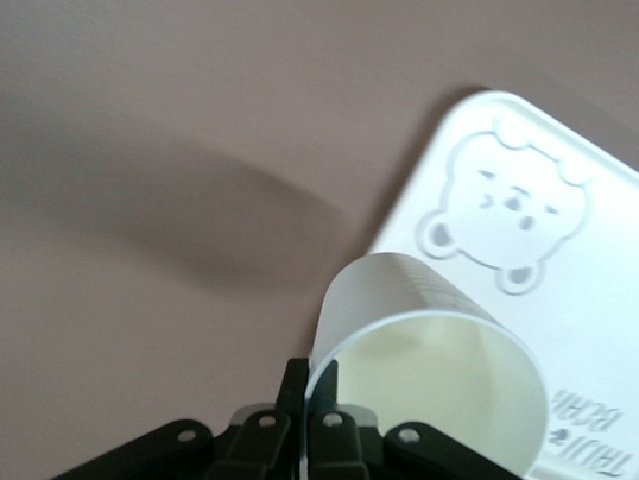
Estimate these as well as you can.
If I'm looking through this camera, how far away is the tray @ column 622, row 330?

around 311 mm

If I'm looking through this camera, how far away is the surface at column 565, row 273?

around 293 mm

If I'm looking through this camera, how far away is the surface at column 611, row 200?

around 280 mm

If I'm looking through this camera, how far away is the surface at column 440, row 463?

around 100 mm

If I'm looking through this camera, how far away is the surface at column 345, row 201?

around 266 mm

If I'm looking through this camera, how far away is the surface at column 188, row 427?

around 115 mm

